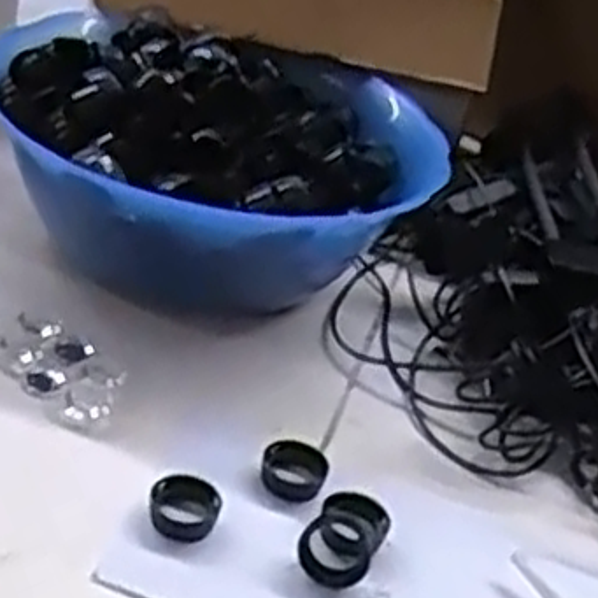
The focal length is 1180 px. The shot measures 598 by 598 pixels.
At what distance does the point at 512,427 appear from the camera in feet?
1.84

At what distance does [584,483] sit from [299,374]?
14.4cm

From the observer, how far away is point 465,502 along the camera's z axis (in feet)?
1.76

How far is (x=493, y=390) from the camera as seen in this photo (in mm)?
567

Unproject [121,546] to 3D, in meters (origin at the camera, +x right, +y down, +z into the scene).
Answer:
(-0.070, 0.097, 0.462)

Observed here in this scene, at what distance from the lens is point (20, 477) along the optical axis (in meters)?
0.48

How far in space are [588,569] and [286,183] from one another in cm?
21.6

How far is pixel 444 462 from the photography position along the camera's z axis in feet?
1.84

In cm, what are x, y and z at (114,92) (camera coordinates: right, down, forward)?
(-9.0, -10.1, 57.2)

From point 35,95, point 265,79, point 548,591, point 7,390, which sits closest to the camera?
point 548,591

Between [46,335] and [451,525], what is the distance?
205mm

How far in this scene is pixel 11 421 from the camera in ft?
1.68

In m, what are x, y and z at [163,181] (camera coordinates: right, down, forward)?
(-0.062, -0.054, 0.539)

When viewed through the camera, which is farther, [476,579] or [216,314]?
[216,314]

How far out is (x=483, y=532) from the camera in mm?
519

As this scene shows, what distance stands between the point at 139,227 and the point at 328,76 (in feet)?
0.67

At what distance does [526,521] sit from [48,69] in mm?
324

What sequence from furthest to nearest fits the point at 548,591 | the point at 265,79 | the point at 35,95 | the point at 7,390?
the point at 265,79
the point at 35,95
the point at 7,390
the point at 548,591

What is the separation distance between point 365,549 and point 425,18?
0.40 meters

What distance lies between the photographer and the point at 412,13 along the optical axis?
0.76 metres

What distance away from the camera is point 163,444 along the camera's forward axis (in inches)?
20.20

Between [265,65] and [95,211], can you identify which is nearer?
[95,211]
